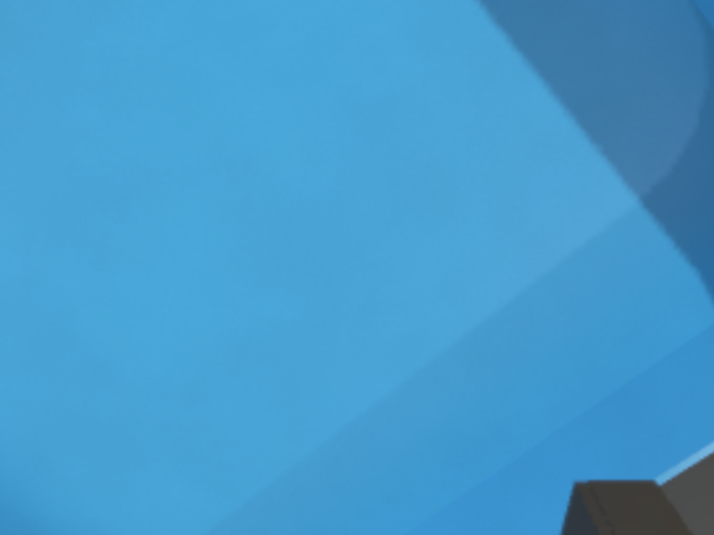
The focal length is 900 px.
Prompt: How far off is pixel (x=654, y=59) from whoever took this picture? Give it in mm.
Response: ~200 millimetres.

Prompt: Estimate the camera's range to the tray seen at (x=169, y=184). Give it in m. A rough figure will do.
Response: ~0.20 metres.

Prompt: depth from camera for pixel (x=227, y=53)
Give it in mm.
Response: ~190 millimetres.

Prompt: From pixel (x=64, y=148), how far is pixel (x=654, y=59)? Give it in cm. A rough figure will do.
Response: ~12 centimetres.

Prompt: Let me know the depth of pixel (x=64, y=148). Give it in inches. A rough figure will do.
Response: ~8 inches.

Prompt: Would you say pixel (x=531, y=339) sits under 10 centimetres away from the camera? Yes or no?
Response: No.

